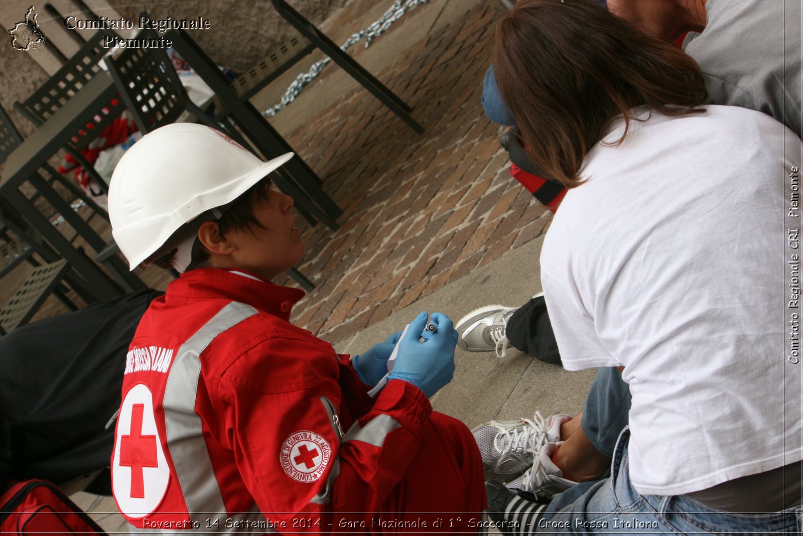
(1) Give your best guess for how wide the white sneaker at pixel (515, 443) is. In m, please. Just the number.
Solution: 0.11
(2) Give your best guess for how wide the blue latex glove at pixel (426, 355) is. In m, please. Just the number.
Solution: 0.10
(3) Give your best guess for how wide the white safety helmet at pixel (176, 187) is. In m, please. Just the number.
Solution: 0.19
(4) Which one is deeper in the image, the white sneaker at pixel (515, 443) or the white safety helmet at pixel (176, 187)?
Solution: white sneaker
